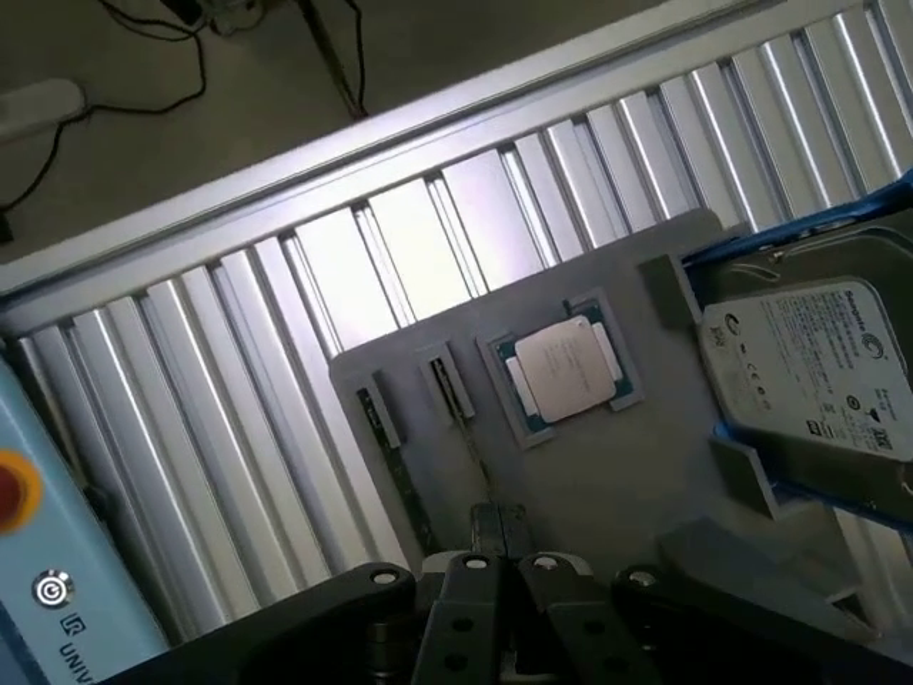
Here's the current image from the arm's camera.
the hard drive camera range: 19.2 cm
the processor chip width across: 3.8 cm
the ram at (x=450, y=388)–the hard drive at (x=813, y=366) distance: 14.0 cm
